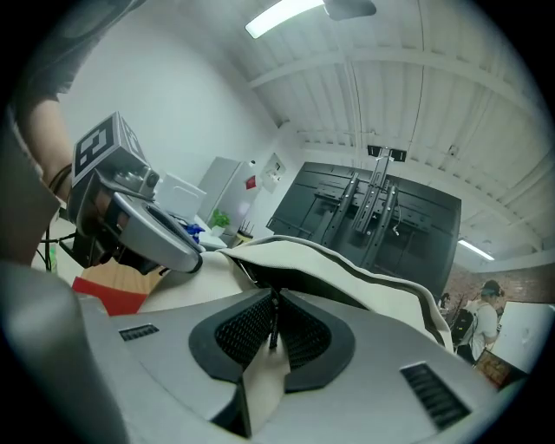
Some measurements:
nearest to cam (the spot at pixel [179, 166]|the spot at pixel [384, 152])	spot at pixel [384, 152]
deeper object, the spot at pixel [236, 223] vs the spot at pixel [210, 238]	spot at pixel [236, 223]
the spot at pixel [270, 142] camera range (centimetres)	217
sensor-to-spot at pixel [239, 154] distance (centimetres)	187
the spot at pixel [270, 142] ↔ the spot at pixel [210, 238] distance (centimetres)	204
